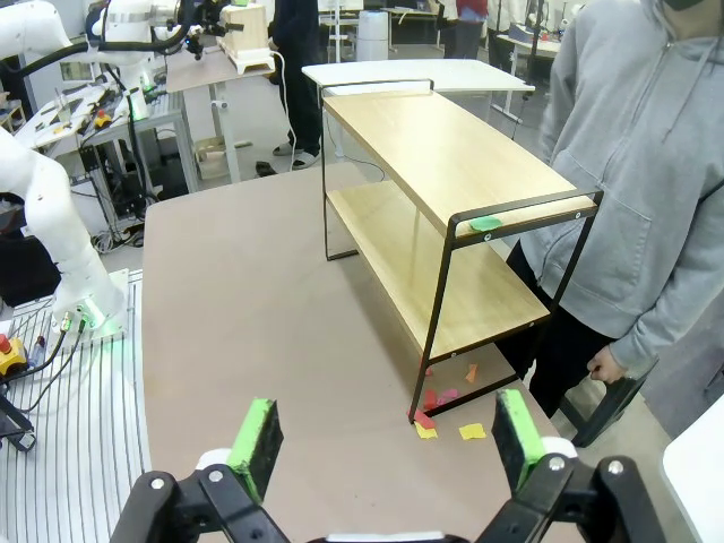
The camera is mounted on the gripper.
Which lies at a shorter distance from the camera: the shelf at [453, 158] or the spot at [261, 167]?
The shelf at [453, 158].
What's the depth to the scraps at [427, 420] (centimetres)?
57.9 centimetres.
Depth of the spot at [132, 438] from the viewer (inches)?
26.4 inches.
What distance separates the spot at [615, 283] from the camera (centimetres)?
60.9 centimetres.
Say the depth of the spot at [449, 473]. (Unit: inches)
20.4 inches.
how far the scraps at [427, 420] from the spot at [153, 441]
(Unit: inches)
16.6 inches.
